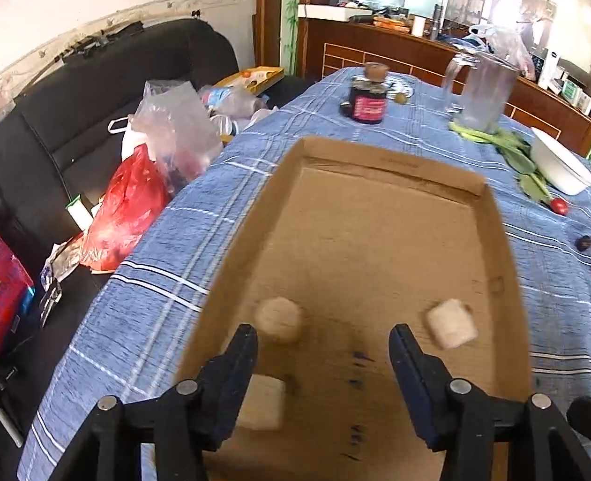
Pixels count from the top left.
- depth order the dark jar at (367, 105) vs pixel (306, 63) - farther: Pixel (306, 63)
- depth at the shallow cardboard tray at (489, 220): 0.23 m
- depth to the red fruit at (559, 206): 0.26 m
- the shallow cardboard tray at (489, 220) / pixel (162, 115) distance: 0.64 m
